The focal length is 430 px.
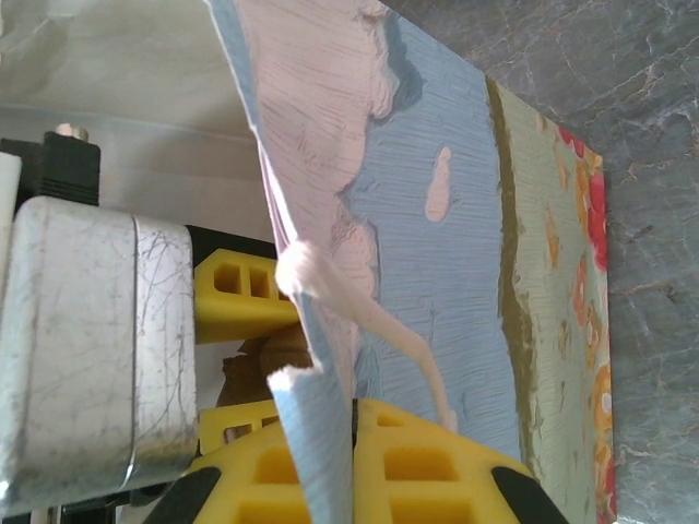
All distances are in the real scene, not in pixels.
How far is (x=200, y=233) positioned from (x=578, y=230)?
18.1 centimetres

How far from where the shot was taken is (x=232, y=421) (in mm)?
122

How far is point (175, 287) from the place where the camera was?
0.067 metres

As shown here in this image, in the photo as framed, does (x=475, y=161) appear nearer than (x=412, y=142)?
No

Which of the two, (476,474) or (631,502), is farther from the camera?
(631,502)

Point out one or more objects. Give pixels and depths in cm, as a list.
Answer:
- paper bag (437, 218): 13.3 cm

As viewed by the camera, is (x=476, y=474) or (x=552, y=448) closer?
(x=476, y=474)

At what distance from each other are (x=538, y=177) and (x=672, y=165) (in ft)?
0.371

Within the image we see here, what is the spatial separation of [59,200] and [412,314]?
87 millimetres

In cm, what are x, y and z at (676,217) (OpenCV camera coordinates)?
(17.9, -2.3, 23.5)

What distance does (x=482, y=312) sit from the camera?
0.480 feet

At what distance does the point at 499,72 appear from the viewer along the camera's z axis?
306 millimetres

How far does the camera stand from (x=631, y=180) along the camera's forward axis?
9.82 inches

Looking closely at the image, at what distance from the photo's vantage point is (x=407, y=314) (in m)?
0.119

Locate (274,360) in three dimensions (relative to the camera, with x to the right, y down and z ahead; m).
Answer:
(-0.030, 0.039, 0.161)

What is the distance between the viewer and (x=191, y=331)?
0.216 ft

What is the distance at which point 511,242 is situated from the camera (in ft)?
0.536

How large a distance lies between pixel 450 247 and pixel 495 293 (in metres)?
0.031
